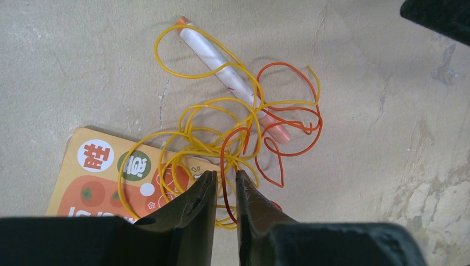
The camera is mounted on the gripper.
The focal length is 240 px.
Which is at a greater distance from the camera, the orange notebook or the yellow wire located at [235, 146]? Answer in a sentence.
Of the orange notebook and the yellow wire located at [235, 146], the one farther from the camera is the yellow wire.
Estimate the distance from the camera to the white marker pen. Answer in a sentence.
The scene depth at the white marker pen is 16.9cm.
